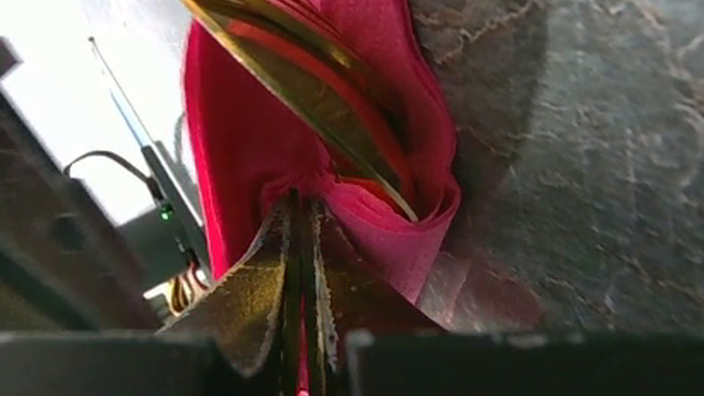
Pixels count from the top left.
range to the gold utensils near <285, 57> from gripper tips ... 2.5 in
